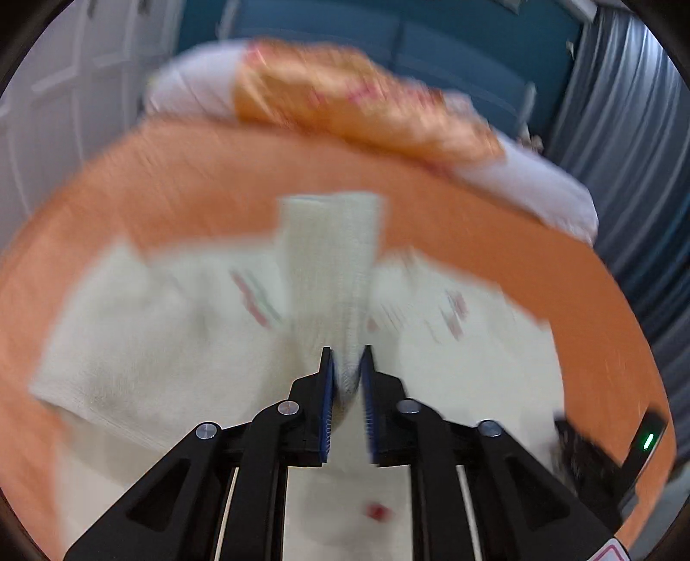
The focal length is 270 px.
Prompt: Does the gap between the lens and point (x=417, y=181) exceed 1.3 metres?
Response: no

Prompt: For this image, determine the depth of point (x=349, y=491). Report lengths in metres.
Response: 0.143 metres

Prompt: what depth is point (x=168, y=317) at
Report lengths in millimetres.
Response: 192 millimetres

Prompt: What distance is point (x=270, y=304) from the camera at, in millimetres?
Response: 232 millimetres

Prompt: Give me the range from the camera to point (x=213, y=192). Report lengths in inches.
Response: 13.5 inches

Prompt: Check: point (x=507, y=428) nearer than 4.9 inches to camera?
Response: no

